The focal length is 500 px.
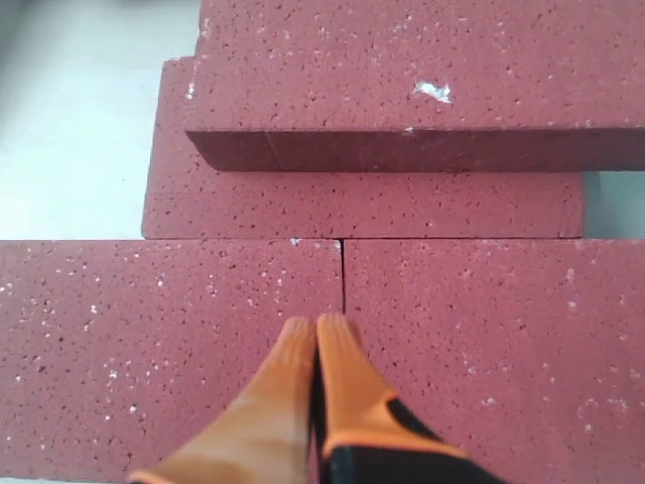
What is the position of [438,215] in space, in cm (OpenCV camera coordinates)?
(6.2, -0.3, 26.0)

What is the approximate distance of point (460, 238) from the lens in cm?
25.7

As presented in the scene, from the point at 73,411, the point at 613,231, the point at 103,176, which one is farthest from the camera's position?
the point at 103,176

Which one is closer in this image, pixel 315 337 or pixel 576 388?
pixel 315 337

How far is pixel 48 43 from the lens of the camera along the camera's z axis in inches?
14.99

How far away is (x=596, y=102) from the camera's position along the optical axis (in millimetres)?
220

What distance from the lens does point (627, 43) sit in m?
0.227

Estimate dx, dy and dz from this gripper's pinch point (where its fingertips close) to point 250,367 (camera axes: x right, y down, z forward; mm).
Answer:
(-34, 40, 124)

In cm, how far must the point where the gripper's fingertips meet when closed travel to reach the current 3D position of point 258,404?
4.4

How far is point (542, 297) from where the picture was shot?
0.243 meters

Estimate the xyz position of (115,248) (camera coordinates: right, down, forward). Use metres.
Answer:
(-0.111, 0.015, 0.269)

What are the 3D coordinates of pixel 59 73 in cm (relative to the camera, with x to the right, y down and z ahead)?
(-19.3, -10.9, 37.1)

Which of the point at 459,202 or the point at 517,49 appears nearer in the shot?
the point at 517,49

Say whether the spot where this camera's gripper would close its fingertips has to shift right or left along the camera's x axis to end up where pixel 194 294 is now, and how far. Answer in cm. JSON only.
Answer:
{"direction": "left", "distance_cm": 6.5}

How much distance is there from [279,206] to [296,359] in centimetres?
18.1

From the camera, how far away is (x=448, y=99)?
8.93 inches

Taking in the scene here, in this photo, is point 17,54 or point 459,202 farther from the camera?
point 17,54

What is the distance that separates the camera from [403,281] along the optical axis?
0.251 m

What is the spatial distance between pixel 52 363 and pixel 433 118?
223 millimetres

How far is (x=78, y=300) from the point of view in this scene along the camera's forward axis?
26.2 centimetres

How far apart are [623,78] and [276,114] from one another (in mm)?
155

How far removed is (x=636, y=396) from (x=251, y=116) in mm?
218

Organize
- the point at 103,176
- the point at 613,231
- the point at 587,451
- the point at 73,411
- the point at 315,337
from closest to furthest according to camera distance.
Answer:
the point at 315,337, the point at 587,451, the point at 73,411, the point at 613,231, the point at 103,176

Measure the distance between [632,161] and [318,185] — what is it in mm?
157

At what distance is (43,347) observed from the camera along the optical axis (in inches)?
10.10

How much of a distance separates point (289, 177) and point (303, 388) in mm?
198

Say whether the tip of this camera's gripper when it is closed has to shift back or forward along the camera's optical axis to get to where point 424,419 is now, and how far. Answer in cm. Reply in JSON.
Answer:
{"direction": "forward", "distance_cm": 11.1}
